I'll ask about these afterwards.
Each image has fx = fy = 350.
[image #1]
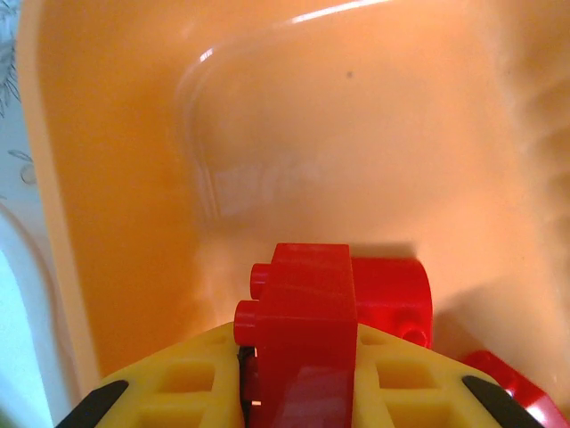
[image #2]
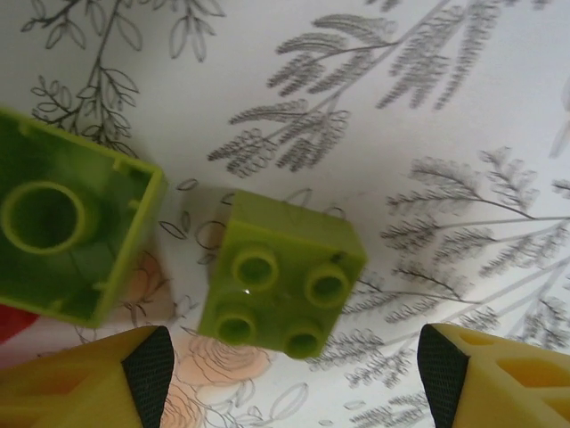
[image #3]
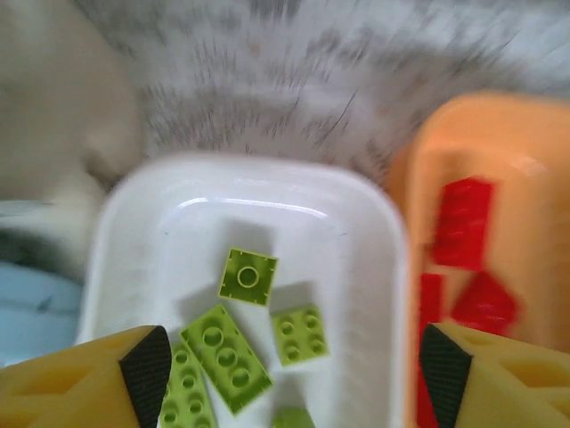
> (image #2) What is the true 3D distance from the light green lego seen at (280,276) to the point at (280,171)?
0.026 meters
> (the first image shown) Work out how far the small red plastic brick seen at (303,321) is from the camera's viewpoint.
0.063 meters
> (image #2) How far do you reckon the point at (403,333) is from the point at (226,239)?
0.071 meters
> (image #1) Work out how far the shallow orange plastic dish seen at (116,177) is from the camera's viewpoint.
0.099 meters
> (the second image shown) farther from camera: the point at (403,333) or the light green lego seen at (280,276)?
The point at (403,333)
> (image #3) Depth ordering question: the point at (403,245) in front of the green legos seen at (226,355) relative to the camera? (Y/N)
Y
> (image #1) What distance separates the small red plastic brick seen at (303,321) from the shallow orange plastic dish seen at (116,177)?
0.070 meters
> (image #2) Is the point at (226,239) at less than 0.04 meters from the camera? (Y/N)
N
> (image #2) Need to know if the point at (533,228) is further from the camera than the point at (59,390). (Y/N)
Y
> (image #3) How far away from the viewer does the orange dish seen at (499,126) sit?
0.238 meters
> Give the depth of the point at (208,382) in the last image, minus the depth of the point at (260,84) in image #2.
0.147 meters
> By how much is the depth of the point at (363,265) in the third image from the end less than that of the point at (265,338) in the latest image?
0.109 meters
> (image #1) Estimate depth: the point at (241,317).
0.069 meters
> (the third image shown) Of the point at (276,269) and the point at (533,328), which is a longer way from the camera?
The point at (533,328)
